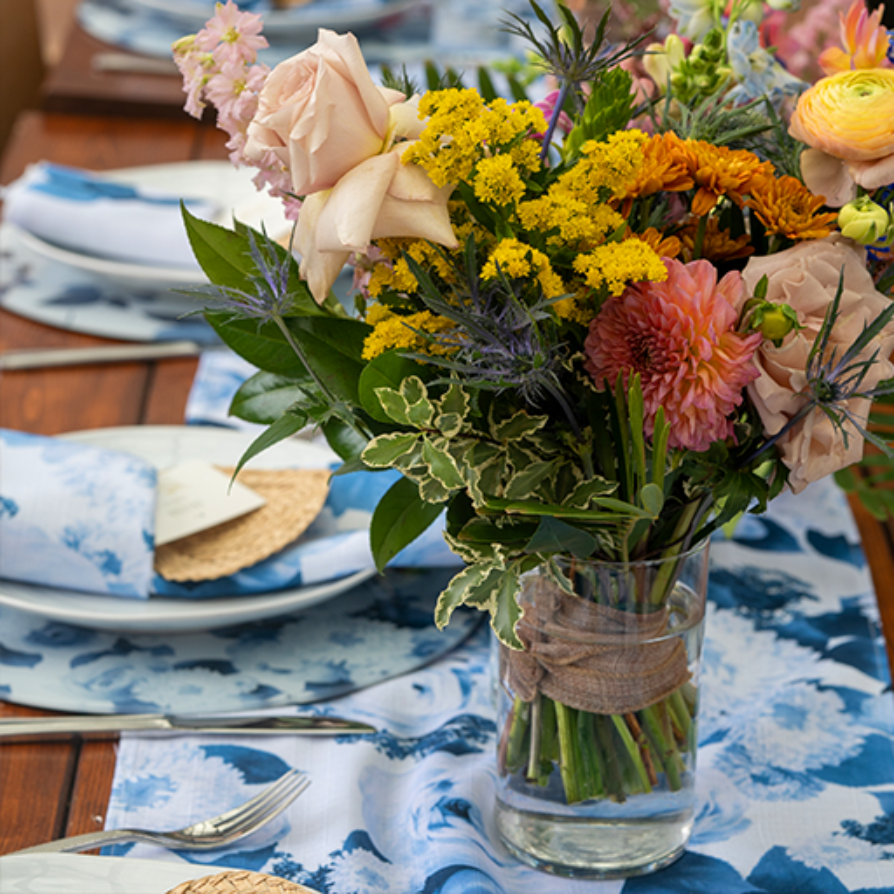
Q1. More than 69 mm wide: is that true of the glass vase near 603,715?
A1. Yes

Q2. Measure the glass vase near 603,715 for me, longest side. Measure in mm. Roughly is fine. Digits only.
A2. 184

Q3. Depth of the glass vase near 603,715 from the viewer (mm)? Roughly is fine. Digits only.
A3. 990

